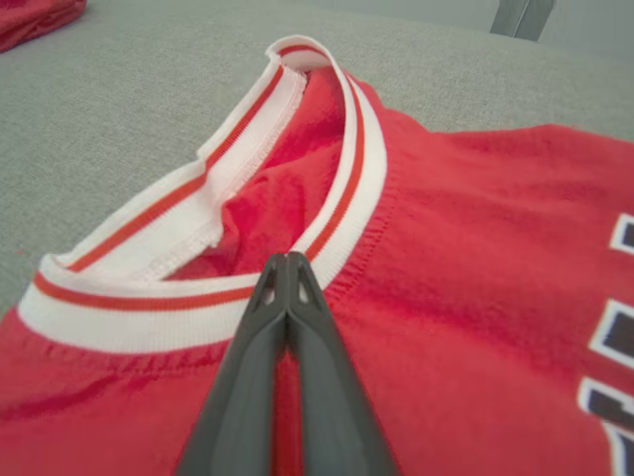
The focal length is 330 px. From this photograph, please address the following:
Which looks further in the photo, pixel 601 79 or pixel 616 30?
pixel 616 30

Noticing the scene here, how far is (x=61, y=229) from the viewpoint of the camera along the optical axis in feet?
0.440

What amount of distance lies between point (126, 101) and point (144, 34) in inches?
4.48

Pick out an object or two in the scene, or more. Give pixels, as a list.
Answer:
- jersey (446, 224)

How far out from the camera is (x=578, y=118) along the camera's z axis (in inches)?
7.43

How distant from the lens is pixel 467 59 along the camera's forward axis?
8.99 inches

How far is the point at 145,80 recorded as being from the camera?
209mm

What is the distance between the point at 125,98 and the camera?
0.196 metres

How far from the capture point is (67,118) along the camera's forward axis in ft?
0.605

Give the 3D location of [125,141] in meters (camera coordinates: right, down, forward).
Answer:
(-0.108, -0.055, 0.170)

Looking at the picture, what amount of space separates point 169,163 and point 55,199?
0.059 meters

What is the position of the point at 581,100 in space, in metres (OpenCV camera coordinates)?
(0.151, -0.079, 0.200)

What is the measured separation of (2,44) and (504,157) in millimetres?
406

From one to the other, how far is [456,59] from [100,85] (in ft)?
0.804

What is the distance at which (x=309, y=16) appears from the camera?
27.5cm

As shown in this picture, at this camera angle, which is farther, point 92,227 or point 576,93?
point 576,93

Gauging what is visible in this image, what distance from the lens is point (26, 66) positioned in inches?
9.07

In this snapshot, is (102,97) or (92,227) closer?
(92,227)
